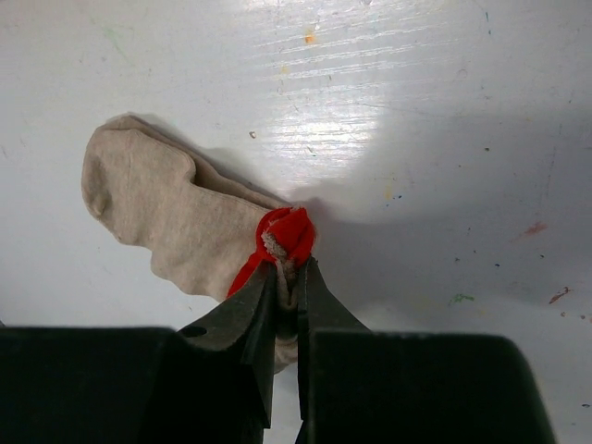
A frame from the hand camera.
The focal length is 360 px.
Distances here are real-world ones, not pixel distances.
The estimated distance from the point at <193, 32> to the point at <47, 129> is 130 millimeters.
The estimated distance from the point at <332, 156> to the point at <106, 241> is 184 millimeters.
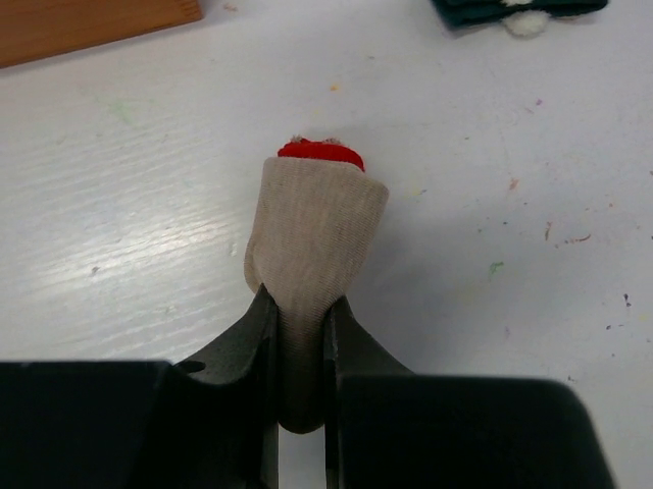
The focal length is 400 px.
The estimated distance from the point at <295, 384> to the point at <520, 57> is 178 millimeters.
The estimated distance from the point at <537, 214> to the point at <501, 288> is 39 millimeters.
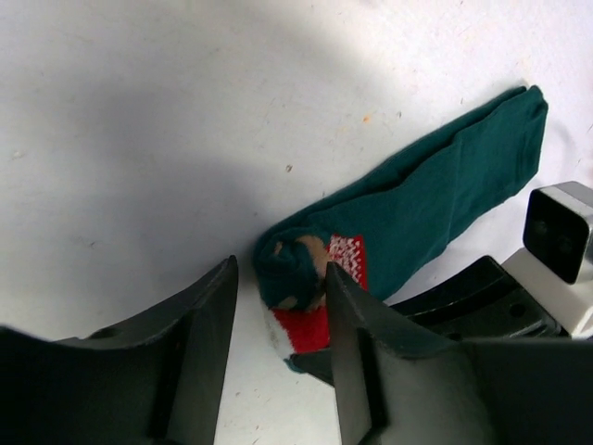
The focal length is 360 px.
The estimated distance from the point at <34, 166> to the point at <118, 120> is 25 millimeters.
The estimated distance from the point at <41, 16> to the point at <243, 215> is 85 millimeters.
